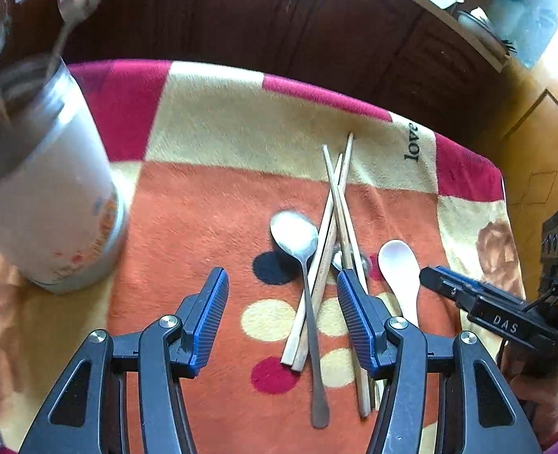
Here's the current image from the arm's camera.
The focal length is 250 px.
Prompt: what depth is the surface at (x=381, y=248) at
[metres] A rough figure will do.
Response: 0.23m

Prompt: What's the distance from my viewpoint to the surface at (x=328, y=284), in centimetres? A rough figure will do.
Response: 19cm

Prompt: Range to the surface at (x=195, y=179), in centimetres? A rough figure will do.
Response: 20cm

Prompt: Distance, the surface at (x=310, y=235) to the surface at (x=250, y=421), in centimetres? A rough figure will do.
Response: 15cm

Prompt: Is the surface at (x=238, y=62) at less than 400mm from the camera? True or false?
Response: false

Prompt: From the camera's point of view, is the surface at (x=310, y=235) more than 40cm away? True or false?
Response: false

